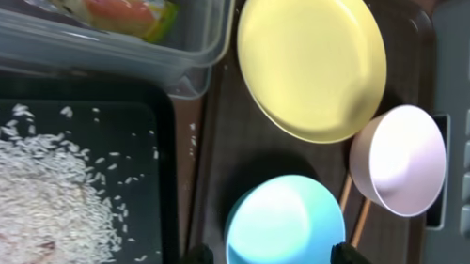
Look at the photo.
Would the hand remain short of the black tray at (133,103) following a 30 centimeters forward move along its axis? Return a boolean.
false
Sideways adjustment for the black tray at (133,103)?
11.7 centimeters left
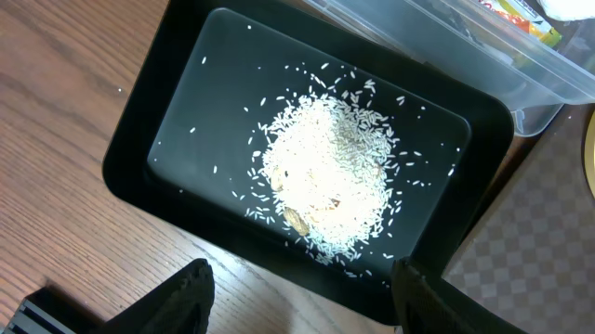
Sideways adjustment for the black tray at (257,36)?
3.6 centimeters left
